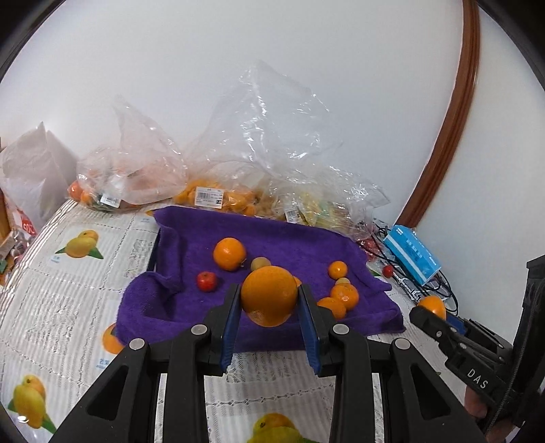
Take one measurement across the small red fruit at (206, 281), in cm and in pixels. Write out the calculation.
Physical span ≈ 2.6 cm
Edge pixels: (196, 281), (218, 281)
Apparent span = 218 − 196 = 22 px
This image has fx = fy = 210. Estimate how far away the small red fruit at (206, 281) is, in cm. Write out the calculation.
Distance from the camera = focal length × physical span / apparent span = 210 × 2.6 / 22 = 24.8 cm
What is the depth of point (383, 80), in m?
0.363
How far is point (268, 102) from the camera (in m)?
0.291
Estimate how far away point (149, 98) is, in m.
0.318
